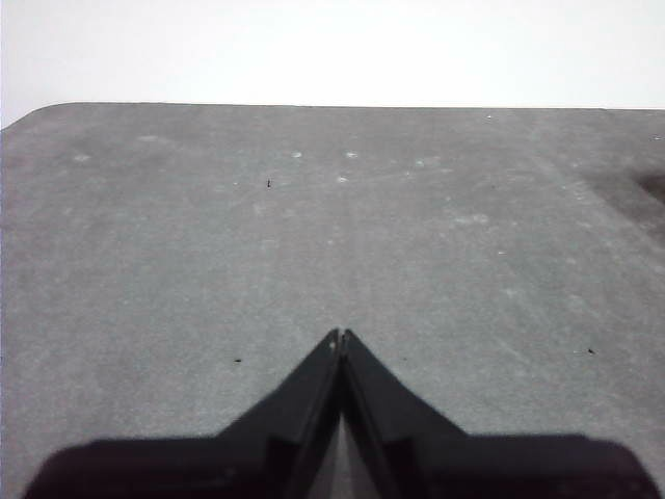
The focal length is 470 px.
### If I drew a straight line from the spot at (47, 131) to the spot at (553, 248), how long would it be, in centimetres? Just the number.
57.5

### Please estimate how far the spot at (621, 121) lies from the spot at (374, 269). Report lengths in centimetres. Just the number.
53.7

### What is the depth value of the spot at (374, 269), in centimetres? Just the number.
35.8

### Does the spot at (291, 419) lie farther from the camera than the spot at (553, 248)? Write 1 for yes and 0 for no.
0

